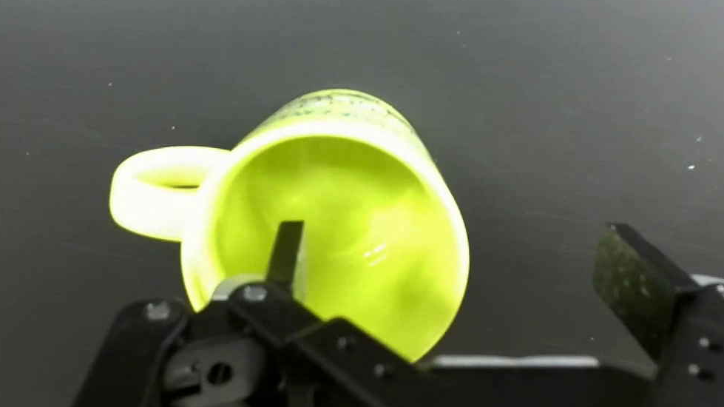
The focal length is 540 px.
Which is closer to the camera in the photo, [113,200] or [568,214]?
[113,200]

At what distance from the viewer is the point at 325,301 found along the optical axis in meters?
0.21

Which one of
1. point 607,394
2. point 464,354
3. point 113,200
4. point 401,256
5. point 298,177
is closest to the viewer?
point 607,394

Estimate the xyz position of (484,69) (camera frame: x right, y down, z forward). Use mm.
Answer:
(53, -59, 236)

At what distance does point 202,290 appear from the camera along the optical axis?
6.54 inches

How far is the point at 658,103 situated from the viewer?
0.789ft

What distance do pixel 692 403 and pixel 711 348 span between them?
0.78 inches

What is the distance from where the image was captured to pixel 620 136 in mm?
245

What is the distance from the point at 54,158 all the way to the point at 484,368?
0.23m

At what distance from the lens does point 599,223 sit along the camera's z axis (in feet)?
0.85

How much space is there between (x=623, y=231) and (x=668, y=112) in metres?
0.12

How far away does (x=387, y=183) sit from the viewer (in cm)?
23.6

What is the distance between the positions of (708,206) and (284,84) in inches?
8.02

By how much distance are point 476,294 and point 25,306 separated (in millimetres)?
227

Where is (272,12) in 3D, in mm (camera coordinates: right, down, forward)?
(-38, -82, 229)

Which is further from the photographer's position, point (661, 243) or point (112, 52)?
point (661, 243)

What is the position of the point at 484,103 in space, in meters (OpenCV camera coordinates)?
(0.054, -0.044, 0.241)

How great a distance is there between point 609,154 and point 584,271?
59 mm

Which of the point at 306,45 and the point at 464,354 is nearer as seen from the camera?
the point at 306,45

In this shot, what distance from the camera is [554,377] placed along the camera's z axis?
3.74 inches

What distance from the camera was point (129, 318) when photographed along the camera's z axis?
0.346 feet

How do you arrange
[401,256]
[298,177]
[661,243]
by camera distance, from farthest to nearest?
[661,243], [298,177], [401,256]

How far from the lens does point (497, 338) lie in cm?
27.8
